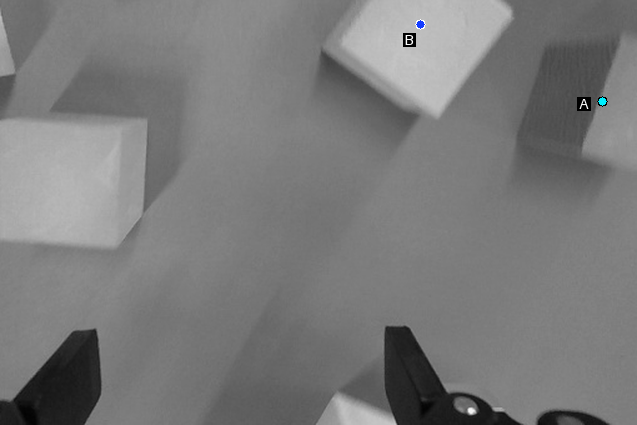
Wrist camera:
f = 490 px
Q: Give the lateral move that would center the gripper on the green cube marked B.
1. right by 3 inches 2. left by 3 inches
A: 1
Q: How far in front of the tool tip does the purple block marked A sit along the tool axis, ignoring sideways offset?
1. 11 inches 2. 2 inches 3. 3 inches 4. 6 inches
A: 3
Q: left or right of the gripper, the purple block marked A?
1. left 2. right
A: 2
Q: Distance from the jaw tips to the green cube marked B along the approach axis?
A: 3 inches
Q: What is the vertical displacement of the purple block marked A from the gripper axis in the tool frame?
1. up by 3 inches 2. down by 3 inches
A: 1
